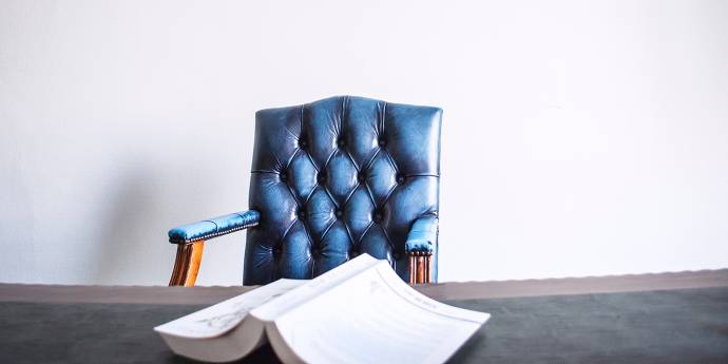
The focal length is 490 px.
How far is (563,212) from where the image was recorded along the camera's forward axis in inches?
69.4

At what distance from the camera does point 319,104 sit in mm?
1309

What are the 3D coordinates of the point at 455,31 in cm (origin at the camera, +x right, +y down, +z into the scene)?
(32, -52, 171)

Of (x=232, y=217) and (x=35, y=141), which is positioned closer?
(x=232, y=217)

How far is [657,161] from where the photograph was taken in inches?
70.4

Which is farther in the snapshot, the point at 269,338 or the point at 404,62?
the point at 404,62

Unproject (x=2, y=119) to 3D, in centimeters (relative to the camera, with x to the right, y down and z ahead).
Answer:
(-125, -22, 171)

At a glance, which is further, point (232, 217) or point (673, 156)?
point (673, 156)

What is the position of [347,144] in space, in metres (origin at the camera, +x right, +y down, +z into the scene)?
(-0.04, -0.10, 1.29)

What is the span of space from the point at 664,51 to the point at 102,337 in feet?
6.38

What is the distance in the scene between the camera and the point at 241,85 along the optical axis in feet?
5.57

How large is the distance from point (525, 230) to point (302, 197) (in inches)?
35.0

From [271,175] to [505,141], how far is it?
866 millimetres

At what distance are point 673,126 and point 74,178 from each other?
84.0 inches

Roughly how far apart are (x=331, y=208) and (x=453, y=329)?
0.78 m

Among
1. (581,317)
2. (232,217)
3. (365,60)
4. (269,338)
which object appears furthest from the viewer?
(365,60)

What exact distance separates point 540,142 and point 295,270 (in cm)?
101

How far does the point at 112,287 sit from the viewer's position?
0.73m

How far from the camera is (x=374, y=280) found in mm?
581

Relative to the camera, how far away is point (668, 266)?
1823 millimetres

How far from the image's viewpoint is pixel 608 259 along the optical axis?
1.79 meters

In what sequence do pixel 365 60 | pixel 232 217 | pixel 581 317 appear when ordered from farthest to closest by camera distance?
1. pixel 365 60
2. pixel 232 217
3. pixel 581 317

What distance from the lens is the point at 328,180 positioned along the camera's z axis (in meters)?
1.28
